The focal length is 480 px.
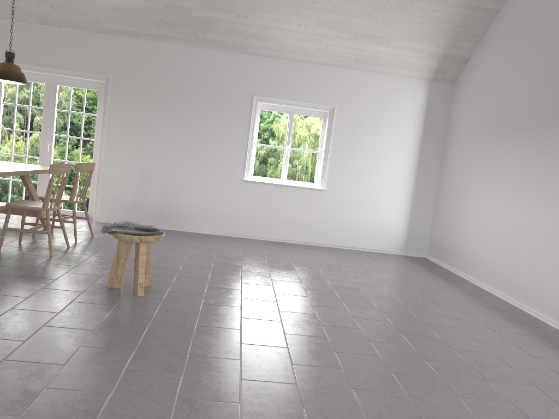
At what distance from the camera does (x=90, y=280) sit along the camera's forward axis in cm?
406

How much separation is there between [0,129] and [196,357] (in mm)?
5805

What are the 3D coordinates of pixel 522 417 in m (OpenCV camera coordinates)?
(1.28, 1.10, 2.55)

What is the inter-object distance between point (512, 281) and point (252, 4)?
4.52m

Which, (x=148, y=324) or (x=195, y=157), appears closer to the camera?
(x=148, y=324)

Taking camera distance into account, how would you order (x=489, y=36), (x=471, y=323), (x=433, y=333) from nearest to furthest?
(x=433, y=333) → (x=471, y=323) → (x=489, y=36)

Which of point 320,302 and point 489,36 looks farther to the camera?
point 489,36

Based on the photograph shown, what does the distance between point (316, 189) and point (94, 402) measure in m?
5.29

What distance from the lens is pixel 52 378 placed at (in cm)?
235

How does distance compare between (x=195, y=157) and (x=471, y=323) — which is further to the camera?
(x=195, y=157)

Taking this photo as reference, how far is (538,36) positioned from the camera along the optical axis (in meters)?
5.17

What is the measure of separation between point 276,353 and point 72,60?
18.3ft

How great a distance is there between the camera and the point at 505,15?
5.91 meters

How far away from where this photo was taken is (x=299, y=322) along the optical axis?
363cm

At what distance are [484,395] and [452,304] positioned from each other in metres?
2.05

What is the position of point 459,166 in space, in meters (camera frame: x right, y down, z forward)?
(2.49, -0.59, 6.68)

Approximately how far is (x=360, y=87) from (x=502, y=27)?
1983mm

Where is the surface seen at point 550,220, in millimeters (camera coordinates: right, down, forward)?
(2591, 102, 4628)

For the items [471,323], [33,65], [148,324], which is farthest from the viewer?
[33,65]

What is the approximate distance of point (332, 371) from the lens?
283 cm

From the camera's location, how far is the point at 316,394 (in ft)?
8.25

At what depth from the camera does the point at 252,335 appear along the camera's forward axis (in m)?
3.25

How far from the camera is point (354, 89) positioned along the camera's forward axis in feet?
23.2
